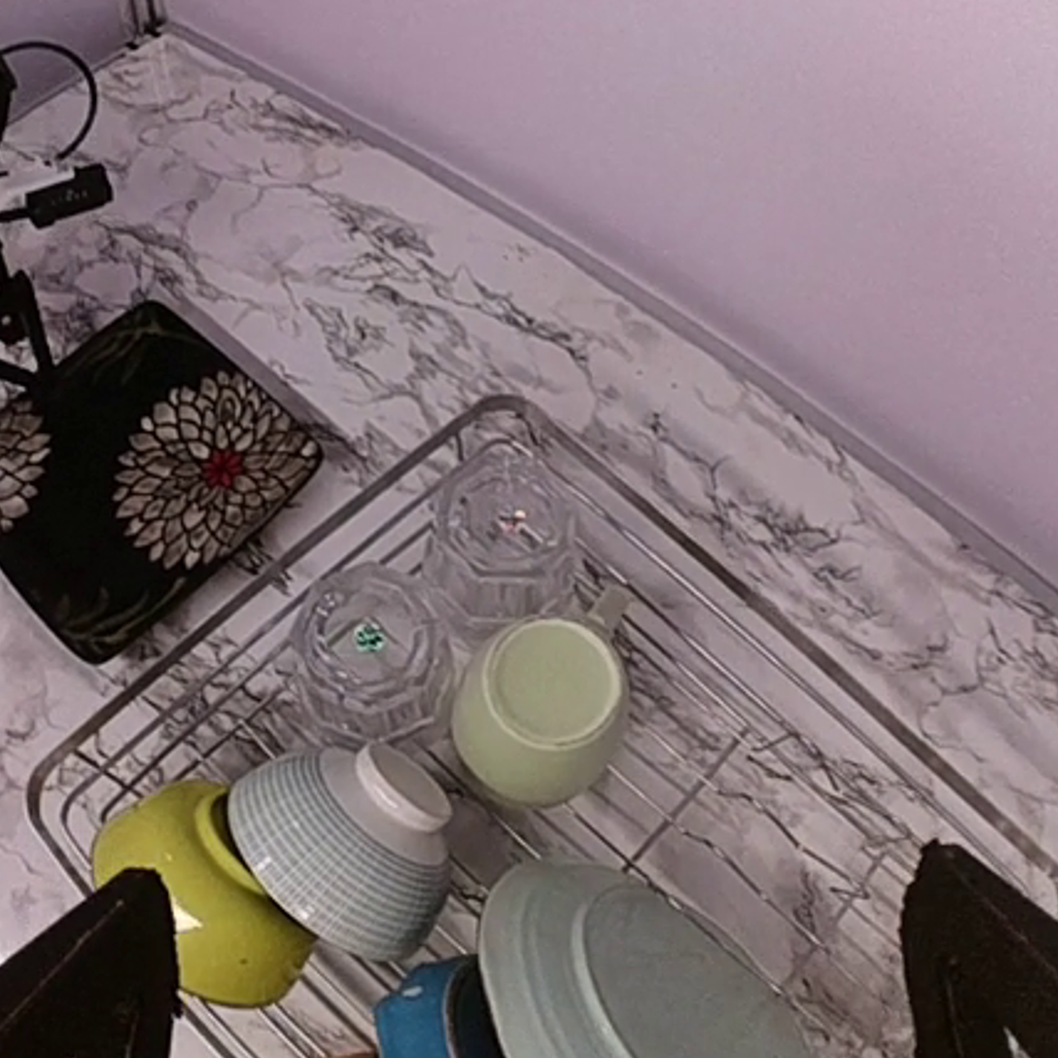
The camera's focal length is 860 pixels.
Q1. Which side is the pale teal plate seen at column 645, row 994 on compared to the blue plate seen at column 410, row 1031 in the image, right or left?
(A) left
(B) right
A1. B

Q2. is the small white striped bowl seen at column 348, row 846 closer to the camera than the dish rack seen at column 781, row 640 or farther? select one please
(A) closer
(B) farther
A2. A

Q3. Which way, left or right, should the pale green mug be dragged across the image to reach the dark square plate seen at column 125, row 474?
(A) left
(B) right
A3. A

Q4. The dish rack seen at column 781, row 640 is the target. Does the lime green bowl seen at column 187, row 883 need to go farther from the camera or closer to it to reach it? Select one.
(A) closer
(B) farther
A4. B

